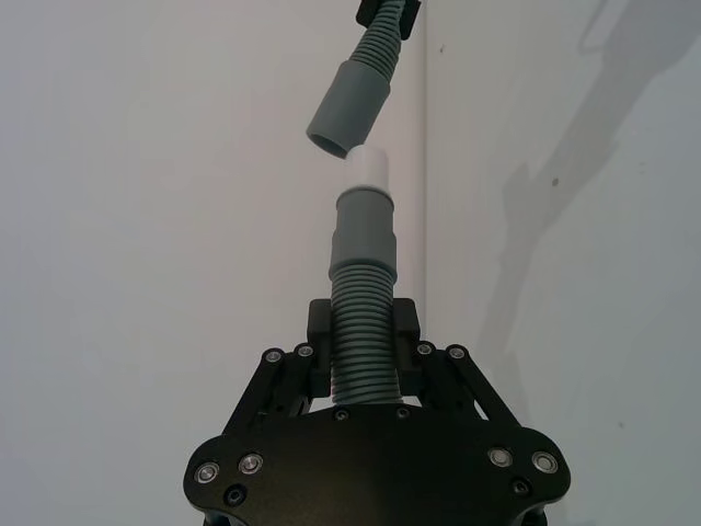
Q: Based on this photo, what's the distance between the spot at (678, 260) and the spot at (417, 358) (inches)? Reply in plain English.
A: ~5.7 inches
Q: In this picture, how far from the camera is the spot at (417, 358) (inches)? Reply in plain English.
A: Depth: 5.7 inches.
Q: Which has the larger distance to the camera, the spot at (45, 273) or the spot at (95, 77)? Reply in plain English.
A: My answer is the spot at (95, 77).
